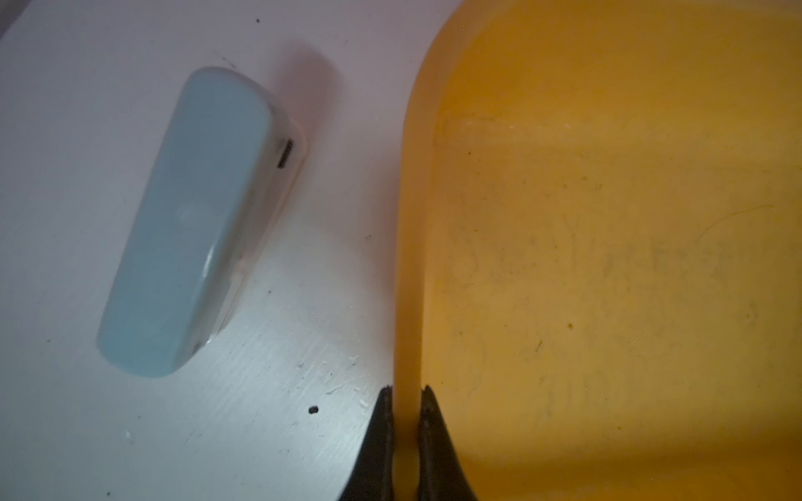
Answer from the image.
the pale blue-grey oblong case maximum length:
10.2 cm.
